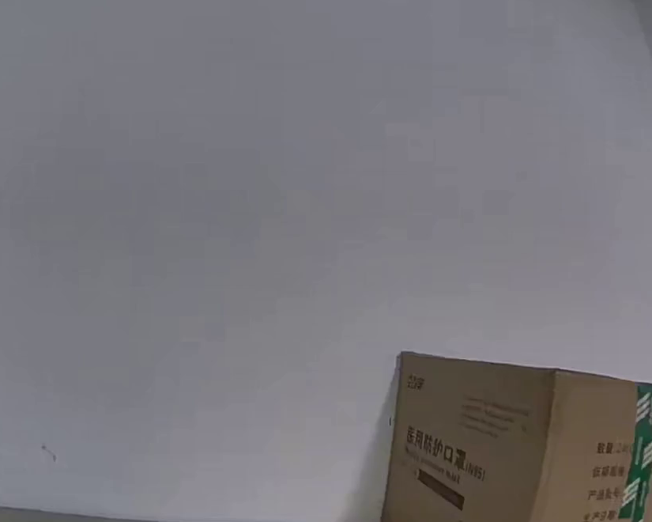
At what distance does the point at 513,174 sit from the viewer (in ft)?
4.546

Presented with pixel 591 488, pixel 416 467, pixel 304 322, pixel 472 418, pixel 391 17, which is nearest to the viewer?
pixel 591 488

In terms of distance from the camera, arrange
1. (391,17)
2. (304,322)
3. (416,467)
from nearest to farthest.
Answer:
(416,467)
(304,322)
(391,17)

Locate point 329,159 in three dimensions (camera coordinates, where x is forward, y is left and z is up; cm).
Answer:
(123.8, -1.3, 28.1)

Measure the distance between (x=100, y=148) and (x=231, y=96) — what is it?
376 millimetres

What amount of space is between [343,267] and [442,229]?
1.052 ft

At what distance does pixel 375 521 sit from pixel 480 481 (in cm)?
51.5

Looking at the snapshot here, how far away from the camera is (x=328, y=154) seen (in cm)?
123.9

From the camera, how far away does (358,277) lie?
1206mm

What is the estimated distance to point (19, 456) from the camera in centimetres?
89.0

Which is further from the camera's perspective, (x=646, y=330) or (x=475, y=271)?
(x=646, y=330)

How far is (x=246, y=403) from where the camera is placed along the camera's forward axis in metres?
1.078

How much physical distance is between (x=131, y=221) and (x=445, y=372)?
843 mm

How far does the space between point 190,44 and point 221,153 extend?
1.212ft

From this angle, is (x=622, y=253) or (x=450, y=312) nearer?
(x=450, y=312)

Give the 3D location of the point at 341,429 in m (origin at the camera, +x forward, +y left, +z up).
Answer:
(1.133, -0.047, -0.442)

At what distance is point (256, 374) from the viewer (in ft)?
3.600

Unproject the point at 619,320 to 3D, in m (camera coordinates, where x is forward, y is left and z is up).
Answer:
(1.425, -1.064, -0.138)

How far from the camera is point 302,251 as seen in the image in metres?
1.178

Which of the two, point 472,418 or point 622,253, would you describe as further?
point 622,253

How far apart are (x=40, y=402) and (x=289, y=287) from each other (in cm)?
71.4

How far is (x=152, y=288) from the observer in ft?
3.495

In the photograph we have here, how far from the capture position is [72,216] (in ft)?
3.420
